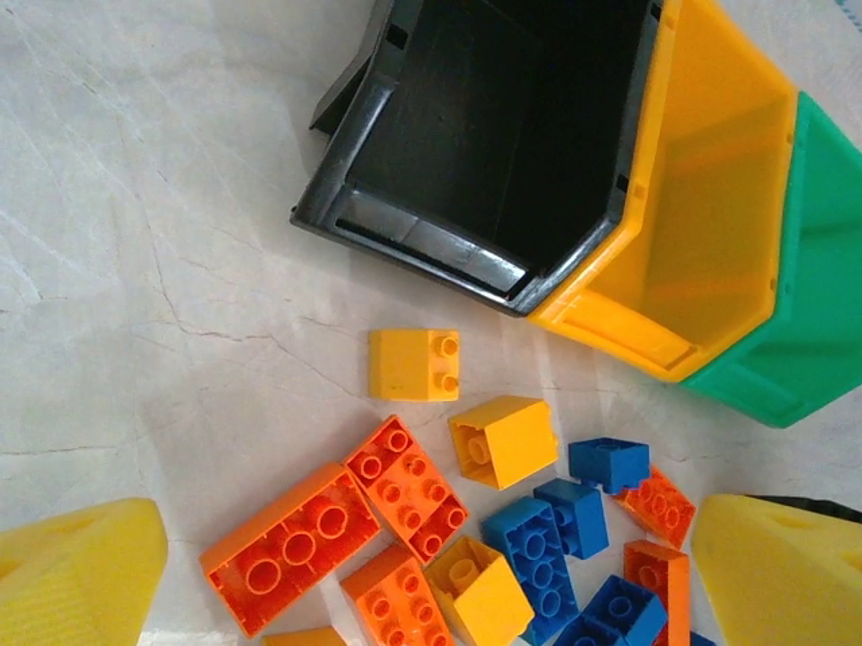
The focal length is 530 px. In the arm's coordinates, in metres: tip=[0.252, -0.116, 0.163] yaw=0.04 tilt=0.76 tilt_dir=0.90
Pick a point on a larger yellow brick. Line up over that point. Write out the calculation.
Larger yellow brick: pixel (486, 608)
Where the gripper would land: (237, 439)
Offset right in the image ≈ 0.103 m
Offset up in the image ≈ -0.079 m
Image right, in the arm's axes = (cos(yaw), sin(yaw)) = (cos(0.04), sin(0.04)) = (0.999, 0.040)
Image up, in the arm's axes = (-sin(yaw), cos(yaw)) = (-0.040, 0.999)
Move = offset right × image right + offset up × image up = 0.103 × (0.999, 0.040) + (-0.079) × (-0.040, 0.999) = (0.106, -0.075) m
Goal = tip + move = (0.252, -0.116) + (0.106, -0.075) = (0.358, -0.191) m
Length of the move = √(0.106² + (-0.075)²) = 0.130 m
Already lined up (within 0.02 m)? 0.130 ≥ 0.02, so no
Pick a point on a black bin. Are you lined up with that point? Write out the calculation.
Black bin: pixel (480, 117)
Where the gripper would land: (237, 439)
Offset right in the image ≈ 0.119 m
Offset up in the image ≈ 0.163 m
Image right, in the arm's axes = (cos(yaw), sin(yaw)) = (cos(0.04), sin(0.04)) = (0.999, 0.040)
Image up, in the arm's axes = (-sin(yaw), cos(yaw)) = (-0.040, 0.999)
Move = offset right × image right + offset up × image up = 0.119 × (0.999, 0.040) + 0.163 × (-0.040, 0.999) = (0.112, 0.168) m
Goal = tip + move = (0.252, -0.116) + (0.112, 0.168) = (0.364, 0.052) m
Length of the move = √(0.112² + 0.168²) = 0.202 m
Lined up (within 0.02 m)? 0.202 ≥ 0.02, so no
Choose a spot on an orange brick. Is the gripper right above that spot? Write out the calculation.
Orange brick: pixel (391, 592)
Where the gripper would land: (237, 439)
Offset right in the image ≈ 0.061 m
Offset up in the image ≈ -0.069 m
Image right, in the arm's axes = (cos(yaw), sin(yaw)) = (cos(0.04), sin(0.04)) = (0.999, 0.040)
Image up, in the arm's axes = (-sin(yaw), cos(yaw)) = (-0.040, 0.999)
Move = offset right × image right + offset up × image up = 0.061 × (0.999, 0.040) + (-0.069) × (-0.040, 0.999) = (0.064, -0.066) m
Goal = tip + move = (0.252, -0.116) + (0.064, -0.066) = (0.316, -0.182) m
Length of the move = √(0.064² + (-0.066)²) = 0.092 m
Lined up (within 0.02 m)? 0.092 ≥ 0.02, so no
